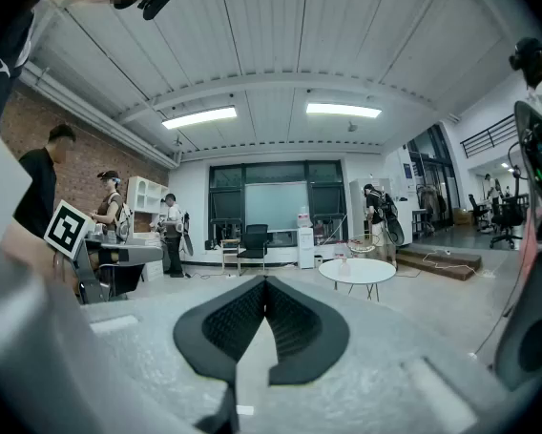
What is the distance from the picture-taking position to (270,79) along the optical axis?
1304mm

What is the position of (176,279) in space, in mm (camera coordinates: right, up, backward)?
(-1673, -1132, -2207)

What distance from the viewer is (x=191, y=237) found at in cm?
316.5

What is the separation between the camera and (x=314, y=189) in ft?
11.43

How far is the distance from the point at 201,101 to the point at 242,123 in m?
0.86

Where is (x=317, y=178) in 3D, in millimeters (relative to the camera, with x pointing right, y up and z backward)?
(1192, 970, -3515)

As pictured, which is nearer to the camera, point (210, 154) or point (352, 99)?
point (352, 99)

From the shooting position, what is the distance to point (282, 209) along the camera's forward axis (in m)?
3.53

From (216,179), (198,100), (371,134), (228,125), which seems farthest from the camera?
(216,179)

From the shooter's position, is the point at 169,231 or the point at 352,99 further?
the point at 169,231

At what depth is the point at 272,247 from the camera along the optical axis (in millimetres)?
3249

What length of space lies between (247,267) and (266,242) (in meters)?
0.88

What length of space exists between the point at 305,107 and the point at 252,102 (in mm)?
885

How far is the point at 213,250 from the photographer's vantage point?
3.18 metres

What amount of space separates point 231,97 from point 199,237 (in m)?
2.90

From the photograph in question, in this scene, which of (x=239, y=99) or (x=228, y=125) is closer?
(x=239, y=99)

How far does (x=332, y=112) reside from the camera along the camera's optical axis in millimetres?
1631

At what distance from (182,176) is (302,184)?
306.3 centimetres

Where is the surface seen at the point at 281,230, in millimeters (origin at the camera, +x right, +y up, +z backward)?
(242, -325, -3480)

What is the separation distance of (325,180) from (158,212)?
4039 millimetres

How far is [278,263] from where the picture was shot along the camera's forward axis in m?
3.12

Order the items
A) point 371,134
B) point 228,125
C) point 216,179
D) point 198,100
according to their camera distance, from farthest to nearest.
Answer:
point 216,179
point 371,134
point 228,125
point 198,100

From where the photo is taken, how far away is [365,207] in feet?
8.88
